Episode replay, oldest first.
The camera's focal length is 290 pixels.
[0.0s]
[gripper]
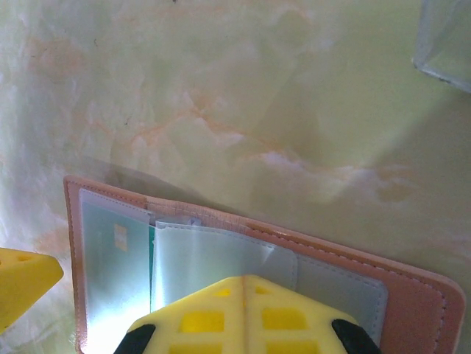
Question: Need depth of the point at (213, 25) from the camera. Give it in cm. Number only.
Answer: 9.5

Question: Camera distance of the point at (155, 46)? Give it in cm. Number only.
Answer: 11.1

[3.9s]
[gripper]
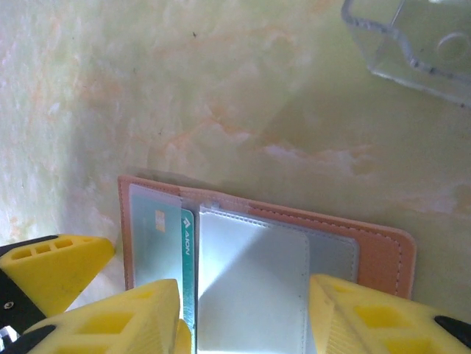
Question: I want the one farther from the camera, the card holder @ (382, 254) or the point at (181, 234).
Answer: point at (181, 234)

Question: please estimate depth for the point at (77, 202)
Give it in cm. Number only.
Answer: 24.1

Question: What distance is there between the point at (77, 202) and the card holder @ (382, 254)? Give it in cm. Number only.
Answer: 23.7

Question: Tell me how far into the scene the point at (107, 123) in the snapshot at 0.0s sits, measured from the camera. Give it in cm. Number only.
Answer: 13.6

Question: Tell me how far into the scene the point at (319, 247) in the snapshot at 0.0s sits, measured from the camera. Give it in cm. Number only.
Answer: 8.1

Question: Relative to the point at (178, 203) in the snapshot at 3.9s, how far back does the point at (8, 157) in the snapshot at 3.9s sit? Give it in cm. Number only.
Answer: 22.9

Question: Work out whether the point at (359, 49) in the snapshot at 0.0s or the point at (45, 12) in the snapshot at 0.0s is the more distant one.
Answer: point at (45, 12) in the snapshot at 0.0s

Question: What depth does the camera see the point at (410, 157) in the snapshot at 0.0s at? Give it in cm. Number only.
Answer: 6.8

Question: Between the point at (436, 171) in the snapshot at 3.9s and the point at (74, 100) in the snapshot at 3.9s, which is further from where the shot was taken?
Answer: point at (74, 100) in the snapshot at 3.9s

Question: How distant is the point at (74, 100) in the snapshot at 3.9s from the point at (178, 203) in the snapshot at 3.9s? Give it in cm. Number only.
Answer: 15.0

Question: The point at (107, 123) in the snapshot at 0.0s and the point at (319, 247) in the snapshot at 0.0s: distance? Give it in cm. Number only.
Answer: 11.1

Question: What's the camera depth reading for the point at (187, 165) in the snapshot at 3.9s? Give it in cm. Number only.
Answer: 14.6

